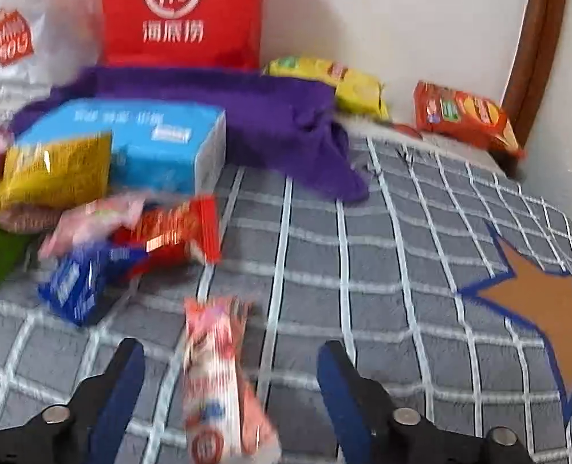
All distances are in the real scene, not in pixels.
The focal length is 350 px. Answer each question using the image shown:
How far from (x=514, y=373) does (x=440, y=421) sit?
6.9 cm

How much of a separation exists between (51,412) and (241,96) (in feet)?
1.460

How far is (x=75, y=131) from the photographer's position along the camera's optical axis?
22.2 cm

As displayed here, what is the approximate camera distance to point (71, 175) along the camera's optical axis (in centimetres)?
19.0

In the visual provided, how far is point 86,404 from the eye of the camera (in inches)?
2.64

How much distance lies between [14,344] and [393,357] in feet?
0.679

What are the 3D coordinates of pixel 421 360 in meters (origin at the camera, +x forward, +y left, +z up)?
(0.176, -0.077, -0.068)

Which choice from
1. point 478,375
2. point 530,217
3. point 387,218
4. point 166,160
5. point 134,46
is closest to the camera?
point 478,375

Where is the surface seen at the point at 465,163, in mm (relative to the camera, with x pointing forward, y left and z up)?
(388, -221, 85)

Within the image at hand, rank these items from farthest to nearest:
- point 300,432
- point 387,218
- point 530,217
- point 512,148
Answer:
1. point 512,148
2. point 530,217
3. point 387,218
4. point 300,432

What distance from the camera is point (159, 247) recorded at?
19.2 cm

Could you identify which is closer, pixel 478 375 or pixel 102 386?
pixel 102 386

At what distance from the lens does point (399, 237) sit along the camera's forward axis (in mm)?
260

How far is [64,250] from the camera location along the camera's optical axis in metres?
0.187

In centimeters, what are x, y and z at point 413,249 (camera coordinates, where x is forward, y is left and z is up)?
(25.4, -9.6, -1.2)

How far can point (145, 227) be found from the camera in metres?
0.199

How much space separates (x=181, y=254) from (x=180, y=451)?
0.114 m

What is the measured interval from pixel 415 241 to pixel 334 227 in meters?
0.066

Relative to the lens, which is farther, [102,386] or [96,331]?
[96,331]

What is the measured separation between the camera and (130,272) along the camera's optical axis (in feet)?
0.636

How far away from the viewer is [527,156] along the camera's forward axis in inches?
20.82

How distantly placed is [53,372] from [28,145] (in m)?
0.173

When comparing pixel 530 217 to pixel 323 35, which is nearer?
pixel 530 217
